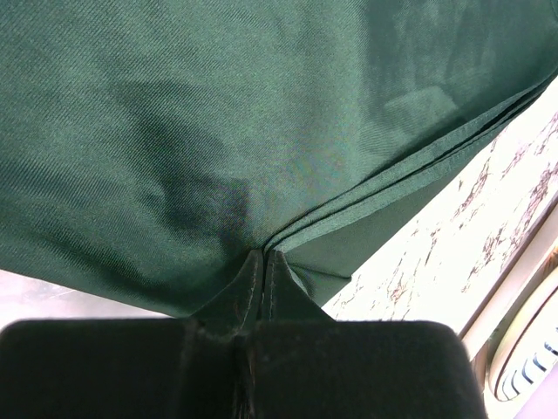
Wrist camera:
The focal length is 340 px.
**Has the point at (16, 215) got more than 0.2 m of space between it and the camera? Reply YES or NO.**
NO.

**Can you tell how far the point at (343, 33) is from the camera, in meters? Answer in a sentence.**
In camera coordinates, the point at (343, 33) has a depth of 0.128 m.

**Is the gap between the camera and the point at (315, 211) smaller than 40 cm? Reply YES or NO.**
YES.

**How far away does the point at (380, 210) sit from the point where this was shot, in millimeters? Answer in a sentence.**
The point at (380, 210) is at a depth of 181 mm.

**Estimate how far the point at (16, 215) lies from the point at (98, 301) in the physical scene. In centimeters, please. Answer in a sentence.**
In the real scene, the point at (98, 301) and the point at (16, 215) are separated by 4.4 cm, point to point.

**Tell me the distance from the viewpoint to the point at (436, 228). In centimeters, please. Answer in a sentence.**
The camera is separated from the point at (436, 228) by 21.8 cm.

